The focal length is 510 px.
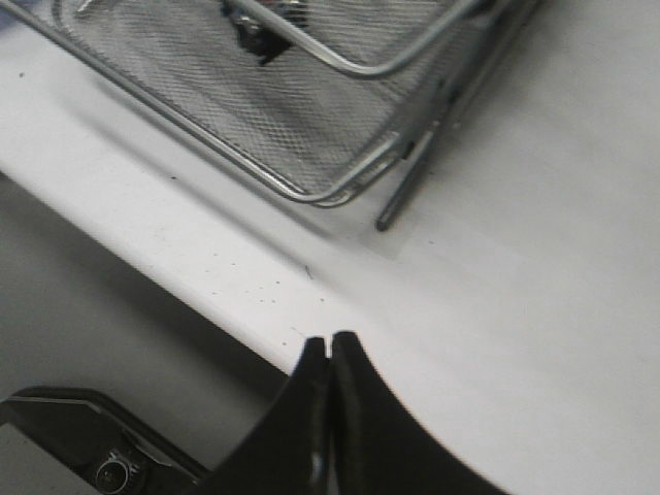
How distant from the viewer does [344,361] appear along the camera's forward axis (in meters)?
0.097

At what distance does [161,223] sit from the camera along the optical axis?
1.144 ft

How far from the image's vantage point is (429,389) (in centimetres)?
32.5

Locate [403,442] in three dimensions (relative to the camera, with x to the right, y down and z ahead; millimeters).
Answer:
(11, 28, 70)

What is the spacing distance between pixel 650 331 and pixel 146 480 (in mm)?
788

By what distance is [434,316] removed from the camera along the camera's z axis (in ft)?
1.111

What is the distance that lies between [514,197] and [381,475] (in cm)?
33.7

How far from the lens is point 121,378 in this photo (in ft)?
3.354

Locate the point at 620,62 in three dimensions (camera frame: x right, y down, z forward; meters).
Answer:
(0.233, -0.138, 0.407)

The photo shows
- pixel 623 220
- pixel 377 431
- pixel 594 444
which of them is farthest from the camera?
pixel 623 220

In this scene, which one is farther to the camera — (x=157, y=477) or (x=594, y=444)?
(x=157, y=477)

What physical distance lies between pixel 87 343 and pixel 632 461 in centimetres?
99.5

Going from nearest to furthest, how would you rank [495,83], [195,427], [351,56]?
[351,56] < [495,83] < [195,427]

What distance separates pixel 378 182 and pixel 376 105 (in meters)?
0.058

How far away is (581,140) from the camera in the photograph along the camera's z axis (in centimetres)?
38.4

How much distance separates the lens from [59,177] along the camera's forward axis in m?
0.355

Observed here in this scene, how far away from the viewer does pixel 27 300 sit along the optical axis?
106.5 cm

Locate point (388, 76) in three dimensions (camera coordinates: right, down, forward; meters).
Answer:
(0.024, -0.063, 0.203)

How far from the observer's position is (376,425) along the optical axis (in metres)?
0.075

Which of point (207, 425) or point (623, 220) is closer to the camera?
point (623, 220)

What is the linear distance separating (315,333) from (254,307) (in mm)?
44

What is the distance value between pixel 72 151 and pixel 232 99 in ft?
0.388

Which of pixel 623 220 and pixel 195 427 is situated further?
pixel 195 427
